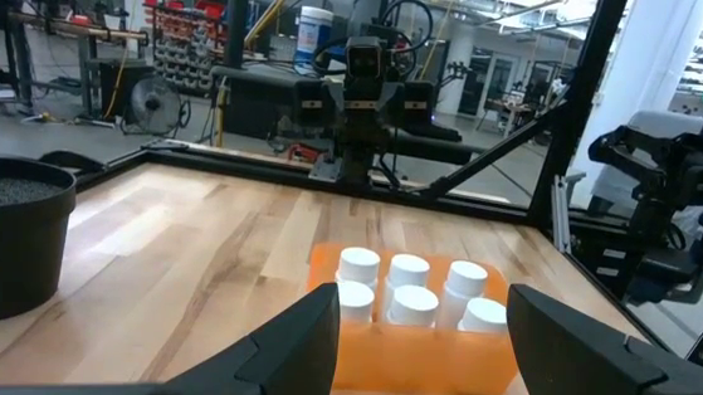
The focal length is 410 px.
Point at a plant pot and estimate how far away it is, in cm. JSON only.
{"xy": [20, 245], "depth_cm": 30.0}
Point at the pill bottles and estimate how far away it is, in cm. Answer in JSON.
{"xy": [409, 267], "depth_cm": 38.0}
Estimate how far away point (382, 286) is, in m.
0.423
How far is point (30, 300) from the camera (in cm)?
32.8
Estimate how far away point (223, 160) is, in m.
0.763
